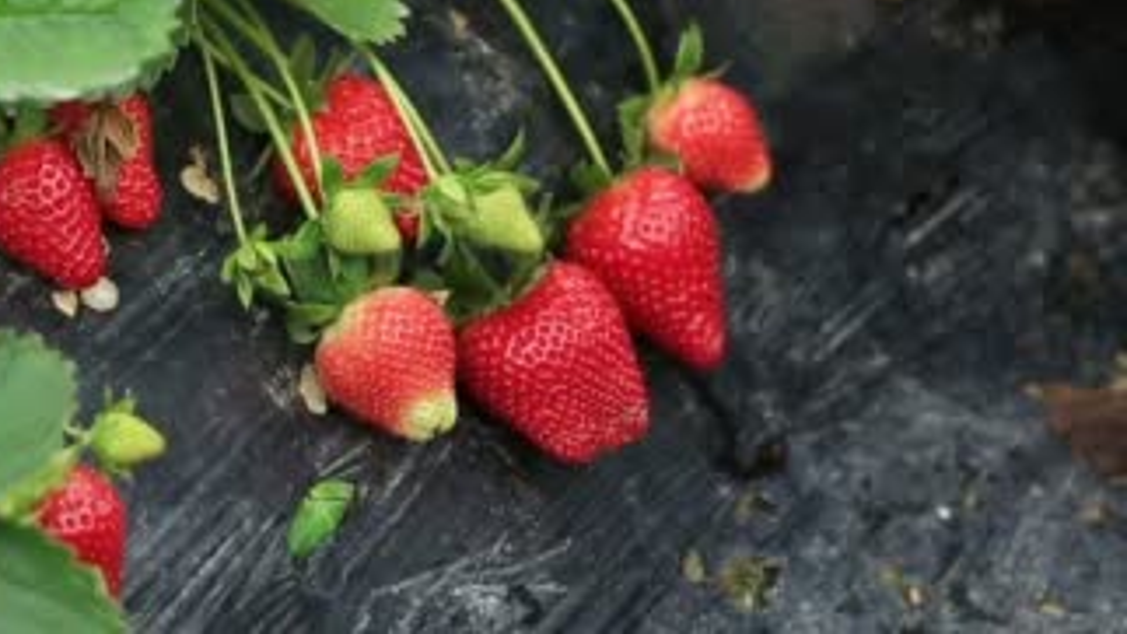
Between the ripe red strawberry near column 659, row 260 and the spot at column 1086, row 264, the distance is 7.3 inches.
The estimated depth of the ripe red strawberry near column 659, row 260 from the camera is 39.6 inches.
Seen from the camera, the spot at column 19, row 397 lies at a depth of 33.3 inches.
From the viewpoint of this photo, the spot at column 1086, row 264 is 45.2 inches away.
